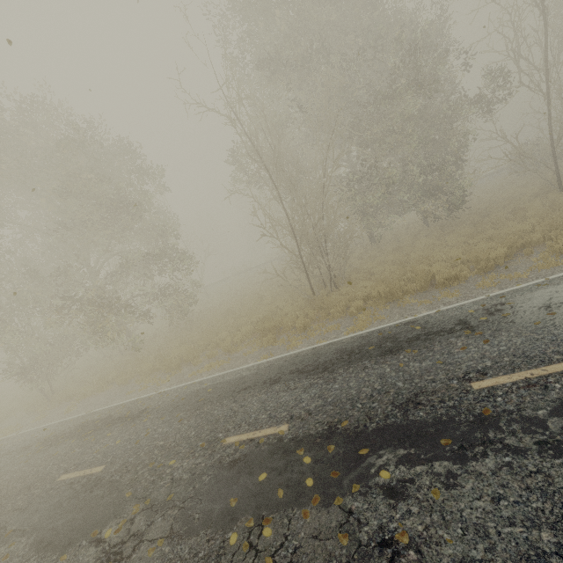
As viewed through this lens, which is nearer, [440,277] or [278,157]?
[440,277]

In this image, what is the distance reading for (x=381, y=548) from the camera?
3234 mm

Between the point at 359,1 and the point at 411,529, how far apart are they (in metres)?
20.8

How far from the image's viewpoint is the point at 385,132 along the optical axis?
14859mm

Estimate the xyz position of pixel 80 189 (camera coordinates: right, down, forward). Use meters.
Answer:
(-9.50, -4.34, 13.30)

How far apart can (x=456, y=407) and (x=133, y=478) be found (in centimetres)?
666

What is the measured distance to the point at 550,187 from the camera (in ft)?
53.6

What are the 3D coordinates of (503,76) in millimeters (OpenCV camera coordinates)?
(11743, -10813, 14883)

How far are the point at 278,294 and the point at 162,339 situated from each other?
8.69 meters

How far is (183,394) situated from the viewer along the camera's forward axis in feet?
30.9

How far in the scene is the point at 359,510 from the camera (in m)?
3.70

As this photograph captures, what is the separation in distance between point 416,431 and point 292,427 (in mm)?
2331

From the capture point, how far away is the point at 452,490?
349 centimetres

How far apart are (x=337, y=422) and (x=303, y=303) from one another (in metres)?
8.92

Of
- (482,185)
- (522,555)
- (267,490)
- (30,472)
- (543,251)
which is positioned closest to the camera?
(522,555)

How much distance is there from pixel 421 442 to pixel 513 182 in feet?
93.1

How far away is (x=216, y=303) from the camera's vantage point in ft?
82.4

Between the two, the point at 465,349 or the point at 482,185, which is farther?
the point at 482,185

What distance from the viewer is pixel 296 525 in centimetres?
384

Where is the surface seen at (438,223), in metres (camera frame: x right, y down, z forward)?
(11.46, -4.21, 20.55)

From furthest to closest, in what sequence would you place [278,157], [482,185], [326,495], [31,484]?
[482,185], [278,157], [31,484], [326,495]

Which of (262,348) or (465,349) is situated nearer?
(465,349)
